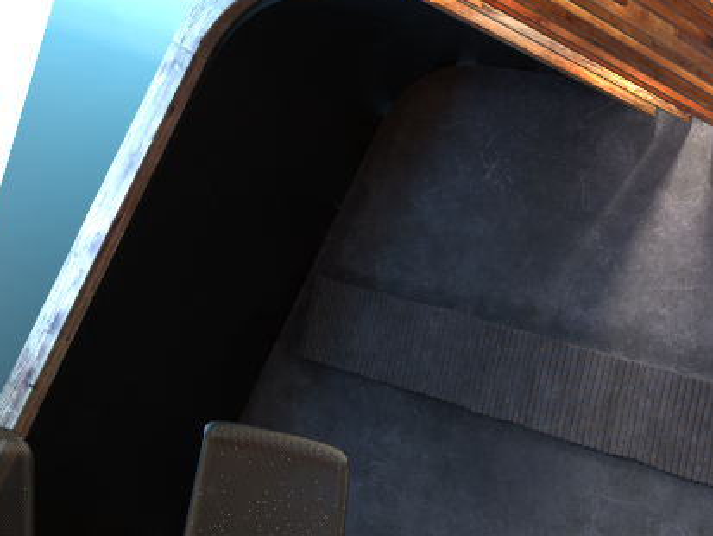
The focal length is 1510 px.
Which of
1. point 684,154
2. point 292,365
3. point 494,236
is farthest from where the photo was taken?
point 292,365

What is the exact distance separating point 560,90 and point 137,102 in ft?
8.09

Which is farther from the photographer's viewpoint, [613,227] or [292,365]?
[292,365]

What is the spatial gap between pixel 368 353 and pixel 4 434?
4354 mm

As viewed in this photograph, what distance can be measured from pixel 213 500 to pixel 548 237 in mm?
3020

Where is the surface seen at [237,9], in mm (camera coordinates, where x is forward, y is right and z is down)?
(7339, -581, -1236)

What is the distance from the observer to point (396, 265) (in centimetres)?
854

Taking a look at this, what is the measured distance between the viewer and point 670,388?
7574mm

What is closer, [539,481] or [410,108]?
[539,481]

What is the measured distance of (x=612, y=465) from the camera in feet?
25.3

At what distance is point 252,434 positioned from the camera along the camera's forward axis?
5725 millimetres

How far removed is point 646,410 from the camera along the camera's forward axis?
7.63 meters

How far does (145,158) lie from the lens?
24.5 feet

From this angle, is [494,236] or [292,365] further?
[292,365]

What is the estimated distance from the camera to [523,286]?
8.09 meters

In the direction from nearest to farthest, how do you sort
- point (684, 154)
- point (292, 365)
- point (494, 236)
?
point (684, 154)
point (494, 236)
point (292, 365)

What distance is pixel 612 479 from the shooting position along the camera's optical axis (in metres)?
7.72

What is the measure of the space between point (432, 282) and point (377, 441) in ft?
2.87

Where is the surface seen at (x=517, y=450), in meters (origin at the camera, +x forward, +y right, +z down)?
(8.02, 0.80, 0.87)

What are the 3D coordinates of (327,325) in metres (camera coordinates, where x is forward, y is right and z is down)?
(8.72, -0.16, 0.30)

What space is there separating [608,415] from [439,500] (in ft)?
3.43

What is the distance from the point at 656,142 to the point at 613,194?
34 centimetres

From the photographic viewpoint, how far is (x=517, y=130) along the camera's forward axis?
822cm
